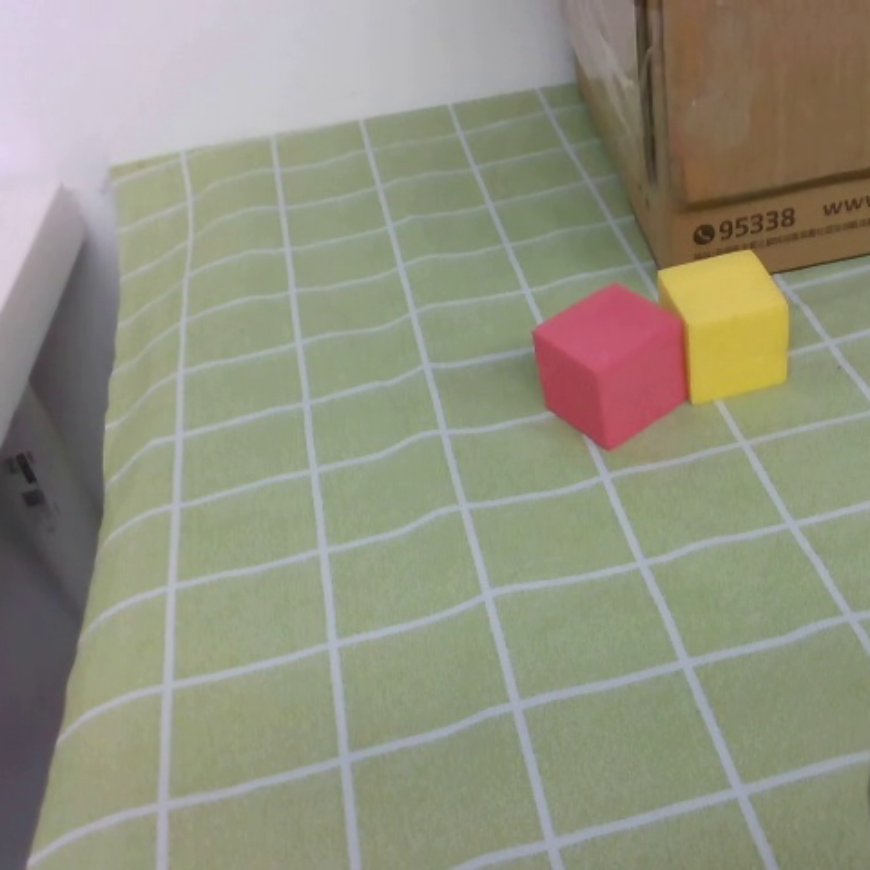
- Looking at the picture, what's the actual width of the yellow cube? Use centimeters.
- 3.4 cm
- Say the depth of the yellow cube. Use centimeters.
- 36.7 cm
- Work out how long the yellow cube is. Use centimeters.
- 4.8 cm
